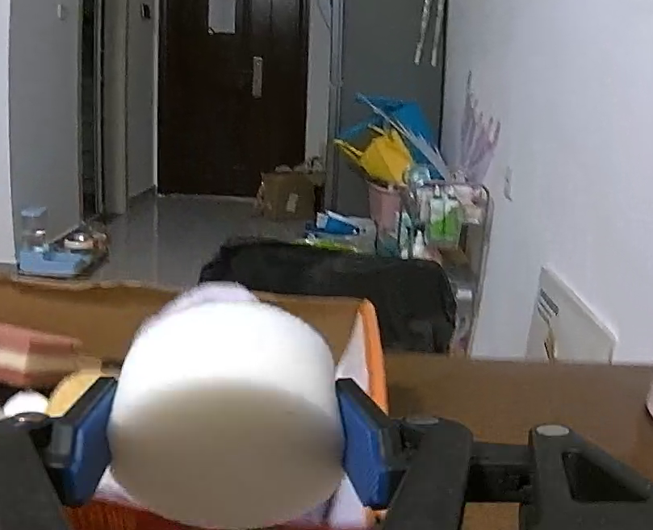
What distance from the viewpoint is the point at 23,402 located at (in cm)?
32.1

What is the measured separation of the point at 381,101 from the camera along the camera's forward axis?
2572 mm

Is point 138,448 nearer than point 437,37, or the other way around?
point 138,448

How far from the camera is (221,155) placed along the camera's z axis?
4.66 m

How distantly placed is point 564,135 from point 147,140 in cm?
374.0

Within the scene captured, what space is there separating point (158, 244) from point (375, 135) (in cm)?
151.6

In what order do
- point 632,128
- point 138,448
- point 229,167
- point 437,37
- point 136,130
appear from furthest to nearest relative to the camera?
point 229,167, point 136,130, point 437,37, point 632,128, point 138,448

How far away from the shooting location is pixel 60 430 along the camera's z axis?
0.10m

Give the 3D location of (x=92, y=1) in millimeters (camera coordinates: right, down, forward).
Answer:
(-1421, -1669, 3306)

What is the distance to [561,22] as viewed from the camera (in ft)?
4.12

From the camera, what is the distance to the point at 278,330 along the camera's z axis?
5.07 inches

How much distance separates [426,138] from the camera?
7.989ft

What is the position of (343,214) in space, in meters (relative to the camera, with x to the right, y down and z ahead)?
(0.087, -0.255, 3.037)

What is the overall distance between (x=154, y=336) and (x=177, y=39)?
15.530 ft

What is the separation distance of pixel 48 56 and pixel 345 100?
1.53m

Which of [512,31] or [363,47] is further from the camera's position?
[363,47]

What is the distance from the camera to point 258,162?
4.68m
